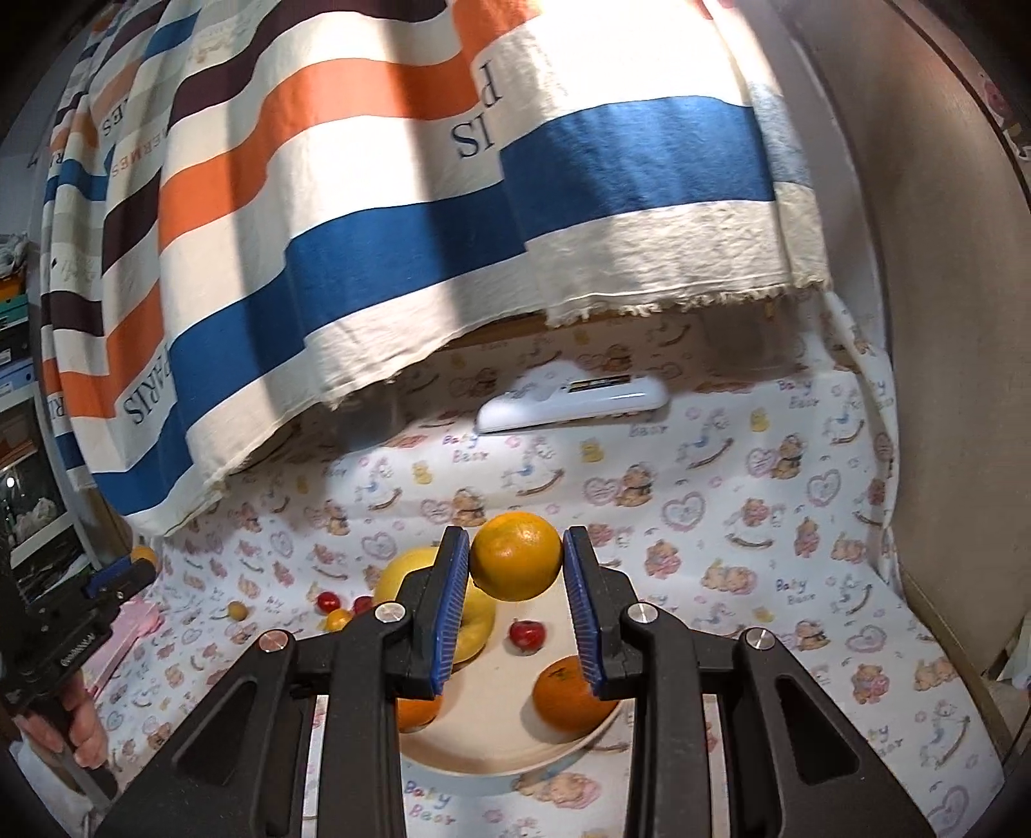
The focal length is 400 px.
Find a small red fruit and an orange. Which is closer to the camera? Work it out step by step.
Small red fruit: pixel (528, 635), depth ≈ 24.7 cm
Orange: pixel (517, 551), depth ≈ 11.3 cm
Depths: 11.3 < 24.7
Answer: orange
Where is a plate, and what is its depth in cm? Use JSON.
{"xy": [488, 728], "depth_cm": 19.6}
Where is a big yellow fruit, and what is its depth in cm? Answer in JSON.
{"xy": [477, 612], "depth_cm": 24.0}
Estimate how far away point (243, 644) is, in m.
0.29
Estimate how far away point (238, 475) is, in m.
0.37
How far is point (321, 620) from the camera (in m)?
0.33
